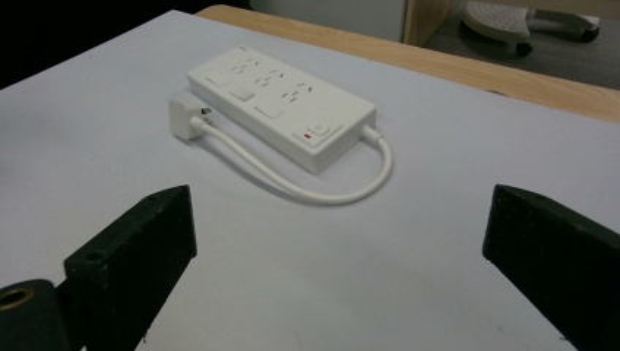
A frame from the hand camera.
Question: Could you estimate how far the spot at (122, 68) is from the camera in cm? Tell me briefly.
Answer: 44.9 centimetres, roughly.

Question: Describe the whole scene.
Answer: A white power strip with a short white cord rests on a pale tabletop, its plug lying beside it. Two dark gripper fingers reach in from the left and right edges. Beyond the table there is a wooden edge, and part of a wheeled base stands on the floor.

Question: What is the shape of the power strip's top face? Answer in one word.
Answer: Rectangular

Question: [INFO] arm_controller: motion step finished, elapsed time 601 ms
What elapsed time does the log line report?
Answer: The log line reports an elapsed time of 601 ms.

Question: distance camera the strip at (282, 103)
(Unit: cm) Answer in a sentence.
Answer: I'd estimate 31.3 centimetres.

Question: Between the spot at (62, 149) and the spot at (356, 44), which is further from where the shot was taken? Answer in a sentence.
Answer: The spot at (356, 44) is the farther one.

Question: what is distance of the spot at (291, 103) to the camera
(Unit: cm) Answer in a sentence.
Answer: The spot at (291, 103) sits about 31.1 centimetres away.

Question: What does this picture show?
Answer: It shows a white power strip and its cord on a light table, seen between two dark gripper fingers.

